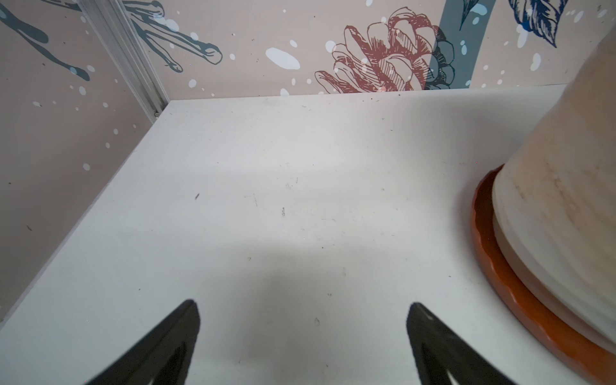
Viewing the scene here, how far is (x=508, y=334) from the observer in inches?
6.67

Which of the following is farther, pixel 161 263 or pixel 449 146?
pixel 449 146

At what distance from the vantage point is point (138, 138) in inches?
16.63

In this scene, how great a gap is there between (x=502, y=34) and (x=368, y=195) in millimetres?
410

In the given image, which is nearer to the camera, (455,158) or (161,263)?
(161,263)

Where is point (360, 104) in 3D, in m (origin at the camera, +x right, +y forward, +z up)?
(0.100, 0.383, 0.139)

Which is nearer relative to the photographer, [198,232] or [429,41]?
[198,232]

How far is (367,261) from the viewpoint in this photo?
20.8 cm

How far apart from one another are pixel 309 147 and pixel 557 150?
23.9 cm

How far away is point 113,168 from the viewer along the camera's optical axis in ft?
1.212

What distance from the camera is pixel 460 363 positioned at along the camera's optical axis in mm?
65

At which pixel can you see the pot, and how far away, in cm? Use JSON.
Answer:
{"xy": [560, 199], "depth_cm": 14.6}

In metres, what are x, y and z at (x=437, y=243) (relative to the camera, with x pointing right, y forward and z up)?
(0.134, 0.217, -0.052)

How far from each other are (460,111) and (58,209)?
0.608 metres

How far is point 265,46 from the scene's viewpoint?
1.297 feet

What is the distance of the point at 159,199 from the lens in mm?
269

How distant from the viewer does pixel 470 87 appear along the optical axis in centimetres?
43.5

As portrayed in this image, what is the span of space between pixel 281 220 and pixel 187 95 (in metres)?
0.371
